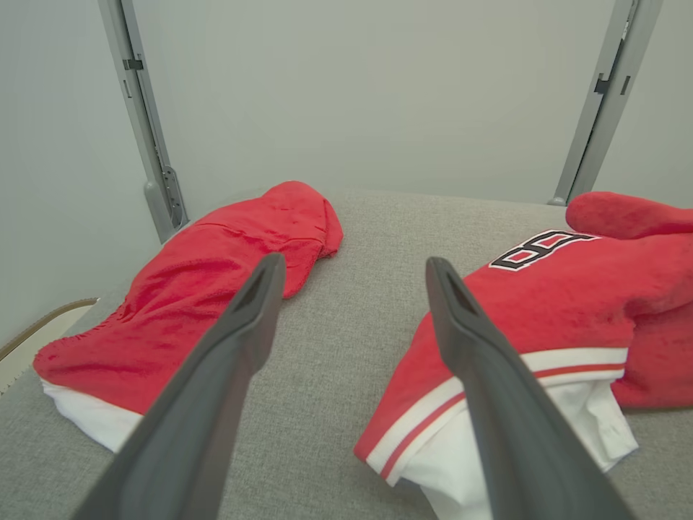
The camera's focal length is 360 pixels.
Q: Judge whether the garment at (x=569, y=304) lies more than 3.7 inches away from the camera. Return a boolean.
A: true
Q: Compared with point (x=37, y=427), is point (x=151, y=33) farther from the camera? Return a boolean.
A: true
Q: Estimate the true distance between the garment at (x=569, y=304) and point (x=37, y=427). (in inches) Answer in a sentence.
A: The garment at (x=569, y=304) and point (x=37, y=427) sit about 12.8 inches from each other.
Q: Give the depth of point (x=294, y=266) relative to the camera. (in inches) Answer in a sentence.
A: The estimated depth of point (x=294, y=266) from the camera is 11.6 inches.
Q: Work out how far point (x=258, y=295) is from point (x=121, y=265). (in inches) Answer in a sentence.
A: Measured point to point, point (x=258, y=295) and point (x=121, y=265) are 31.7 inches apart.
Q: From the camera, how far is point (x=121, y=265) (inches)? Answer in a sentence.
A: The camera is separated from point (x=121, y=265) by 29.4 inches.
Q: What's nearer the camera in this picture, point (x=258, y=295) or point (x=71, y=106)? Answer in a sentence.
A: Of point (x=258, y=295) and point (x=71, y=106), the shallower in depth is point (x=258, y=295).
